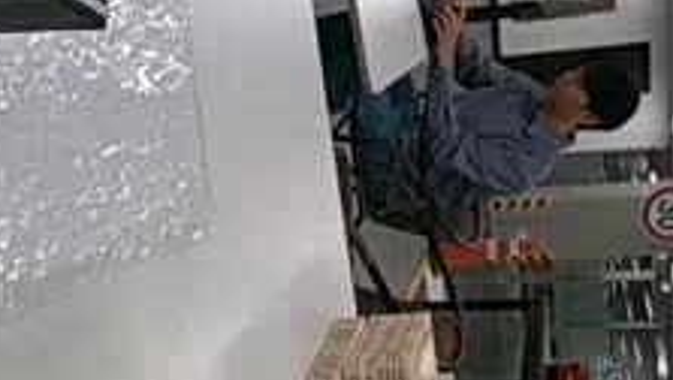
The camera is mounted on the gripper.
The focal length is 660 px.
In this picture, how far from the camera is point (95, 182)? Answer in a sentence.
Relative to the camera, point (95, 182) sits at a depth of 328 millimetres.
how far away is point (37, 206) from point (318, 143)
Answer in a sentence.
The actual distance between point (318, 143) and point (37, 206) is close to 362 millimetres.
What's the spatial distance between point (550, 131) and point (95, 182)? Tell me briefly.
Point (550, 131) and point (95, 182) sit about 1733 millimetres from each other.
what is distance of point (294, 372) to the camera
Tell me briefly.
The z-distance from the camera to point (294, 372) is 549 millimetres.
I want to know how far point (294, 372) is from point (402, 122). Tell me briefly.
Point (294, 372) and point (402, 122) sit about 1517 millimetres from each other.
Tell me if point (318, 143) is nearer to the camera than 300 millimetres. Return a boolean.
False
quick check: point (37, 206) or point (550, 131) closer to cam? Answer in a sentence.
Of the two, point (37, 206) and point (550, 131), the one nearest the camera is point (37, 206).
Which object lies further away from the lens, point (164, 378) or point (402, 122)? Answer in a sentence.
Given point (164, 378) and point (402, 122), the farther one from the lens is point (402, 122).
